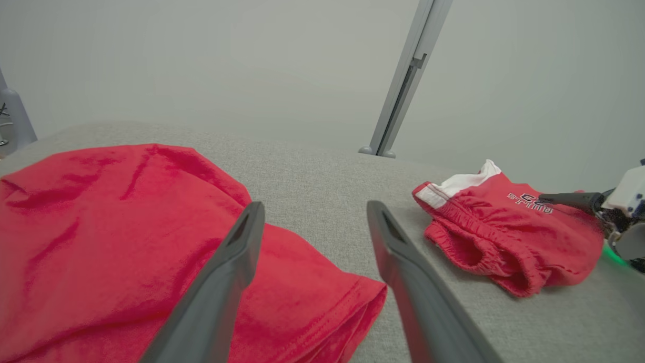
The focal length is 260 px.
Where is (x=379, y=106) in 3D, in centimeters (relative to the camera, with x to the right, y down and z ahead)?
(15.3, -20.2, 70.1)

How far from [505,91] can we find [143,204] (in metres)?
0.840

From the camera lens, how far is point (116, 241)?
5.41 inches

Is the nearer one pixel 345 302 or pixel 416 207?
pixel 345 302

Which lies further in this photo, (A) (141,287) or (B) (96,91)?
(B) (96,91)

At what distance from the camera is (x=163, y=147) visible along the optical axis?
19.5 centimetres

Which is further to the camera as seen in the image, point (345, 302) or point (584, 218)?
point (584, 218)

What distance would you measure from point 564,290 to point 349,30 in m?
0.605

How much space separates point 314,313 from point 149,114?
0.747 meters

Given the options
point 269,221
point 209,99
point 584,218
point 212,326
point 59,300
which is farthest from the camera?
point 209,99

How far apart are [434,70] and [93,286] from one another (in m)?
0.743

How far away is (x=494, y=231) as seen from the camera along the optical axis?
0.769 ft

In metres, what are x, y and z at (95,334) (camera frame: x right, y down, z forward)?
(-0.111, 0.075, 0.118)

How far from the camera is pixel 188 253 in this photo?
0.142 metres

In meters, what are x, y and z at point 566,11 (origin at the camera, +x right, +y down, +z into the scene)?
(0.576, -0.402, 0.582)

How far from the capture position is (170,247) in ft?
0.465

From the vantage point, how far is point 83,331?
0.377 ft

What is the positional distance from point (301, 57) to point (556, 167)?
87.6 centimetres

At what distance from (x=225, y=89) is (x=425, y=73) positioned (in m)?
0.509

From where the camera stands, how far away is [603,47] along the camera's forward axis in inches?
24.53

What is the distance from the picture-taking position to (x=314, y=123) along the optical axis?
0.720 metres

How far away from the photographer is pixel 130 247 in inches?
5.39

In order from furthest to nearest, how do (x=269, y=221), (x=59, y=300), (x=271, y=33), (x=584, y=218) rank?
1. (x=271, y=33)
2. (x=584, y=218)
3. (x=269, y=221)
4. (x=59, y=300)
